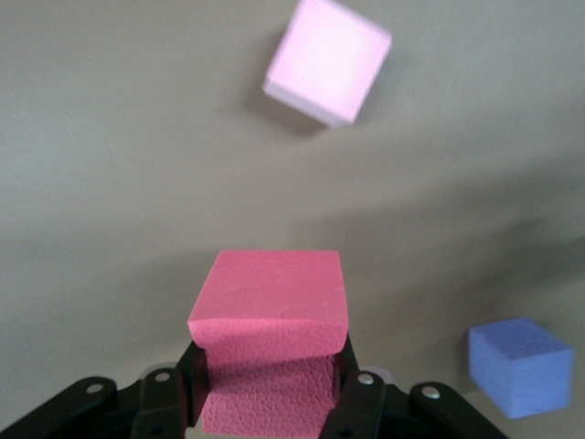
Measured in 3D, the distance from point (378,380) to point (230,298) is 0.062 m.
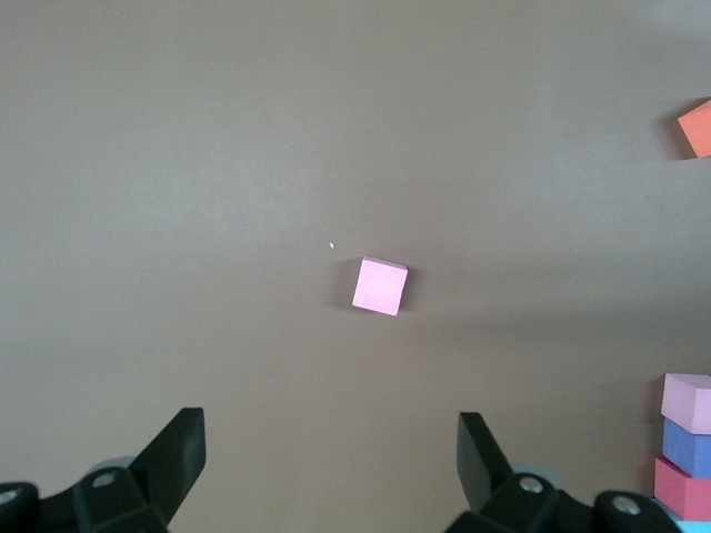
Measured in 3D, the distance from point (536,217) to point (162,502) is 0.589 m.
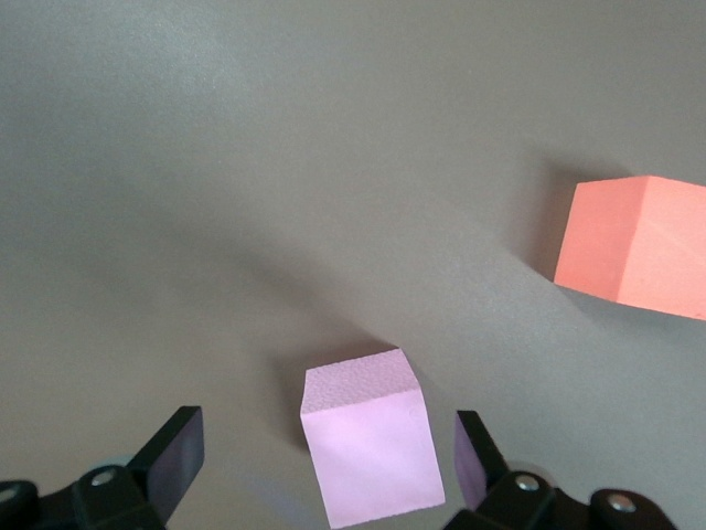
Measured in 3D, the distance from point (106,183) to point (362,107) is 0.150 m.
